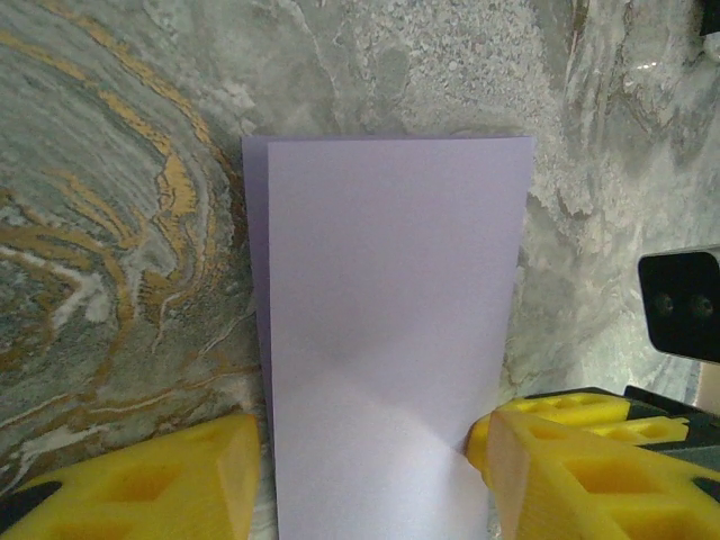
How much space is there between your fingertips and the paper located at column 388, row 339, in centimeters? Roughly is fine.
3 cm.
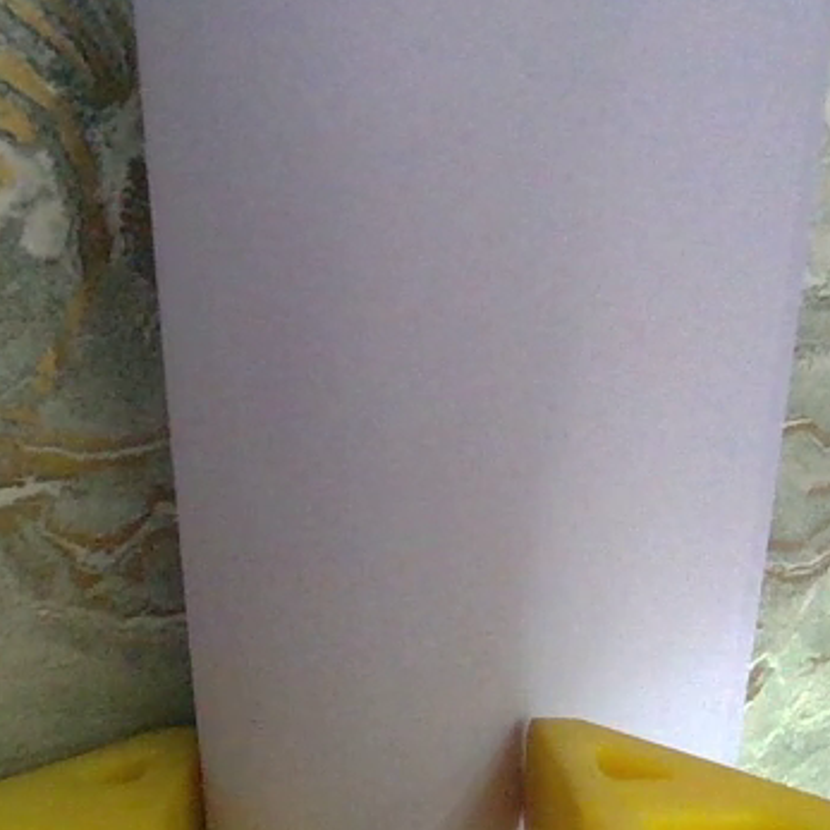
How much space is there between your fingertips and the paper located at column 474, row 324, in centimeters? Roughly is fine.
5 cm.
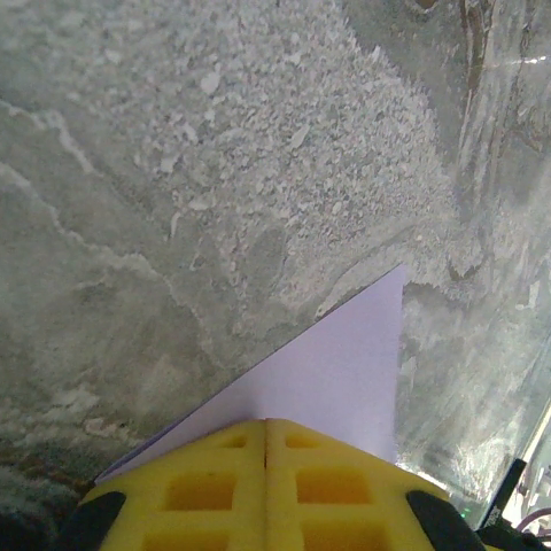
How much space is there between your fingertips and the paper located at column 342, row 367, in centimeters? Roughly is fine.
4 cm.
